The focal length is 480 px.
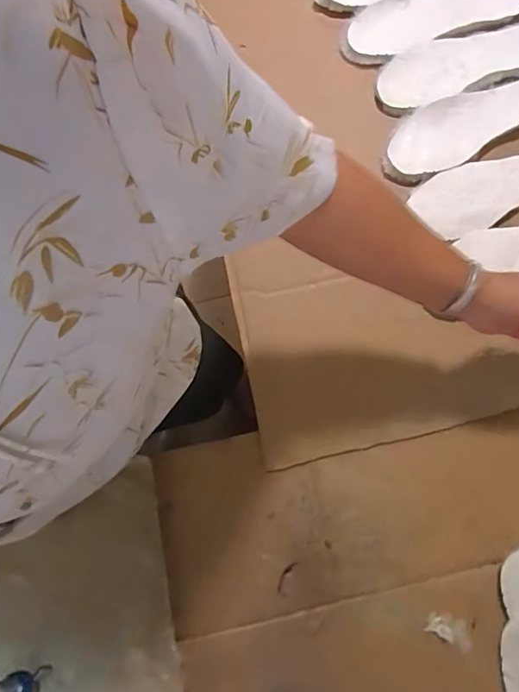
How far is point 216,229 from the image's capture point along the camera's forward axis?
0.28 meters

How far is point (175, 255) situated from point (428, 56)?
57.9 centimetres

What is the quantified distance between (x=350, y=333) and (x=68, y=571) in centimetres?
40.5

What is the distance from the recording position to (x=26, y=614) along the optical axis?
56.8 cm

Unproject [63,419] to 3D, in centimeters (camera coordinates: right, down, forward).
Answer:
(-10.9, 3.7, 29.4)

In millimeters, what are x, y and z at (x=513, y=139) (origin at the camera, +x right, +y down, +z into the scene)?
(347, -282, 592)

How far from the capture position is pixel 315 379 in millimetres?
589

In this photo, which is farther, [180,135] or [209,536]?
[209,536]

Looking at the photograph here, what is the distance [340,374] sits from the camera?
58.5cm

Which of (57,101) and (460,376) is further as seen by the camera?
(460,376)

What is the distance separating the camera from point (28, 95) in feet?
0.56

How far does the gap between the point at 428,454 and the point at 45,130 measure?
527 millimetres

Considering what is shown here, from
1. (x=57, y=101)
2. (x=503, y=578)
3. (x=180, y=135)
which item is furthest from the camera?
(x=503, y=578)

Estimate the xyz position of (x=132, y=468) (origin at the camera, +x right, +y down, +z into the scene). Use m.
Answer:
(-0.138, 0.127, 0.582)

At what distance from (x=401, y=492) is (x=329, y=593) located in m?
0.13

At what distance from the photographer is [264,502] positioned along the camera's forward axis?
1.909 feet

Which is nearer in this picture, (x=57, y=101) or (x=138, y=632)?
(x=57, y=101)

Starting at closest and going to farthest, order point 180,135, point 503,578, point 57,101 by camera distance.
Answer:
point 57,101 < point 180,135 < point 503,578

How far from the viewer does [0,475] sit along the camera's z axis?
0.30 meters

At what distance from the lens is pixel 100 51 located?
176 millimetres

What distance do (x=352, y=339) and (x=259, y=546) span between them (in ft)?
0.83

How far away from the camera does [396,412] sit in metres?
0.58

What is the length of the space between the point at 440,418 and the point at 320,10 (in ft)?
1.99
